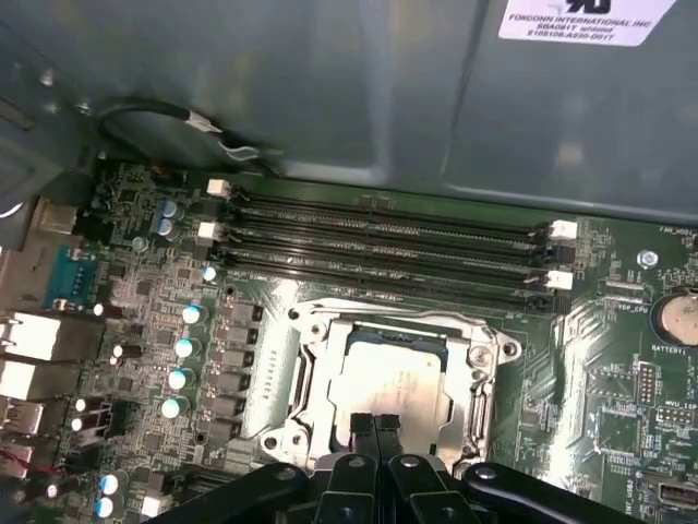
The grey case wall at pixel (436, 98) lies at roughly thirteen centimetres from the camera.
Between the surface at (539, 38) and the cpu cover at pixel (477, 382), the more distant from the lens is the cpu cover at pixel (477, 382).
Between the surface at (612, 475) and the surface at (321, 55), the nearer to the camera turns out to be the surface at (321, 55).
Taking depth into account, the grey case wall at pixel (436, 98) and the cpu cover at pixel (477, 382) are eleven centimetres apart.
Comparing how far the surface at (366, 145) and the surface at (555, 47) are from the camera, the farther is the surface at (366, 145).
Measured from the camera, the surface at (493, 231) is nineteen centimetres away.
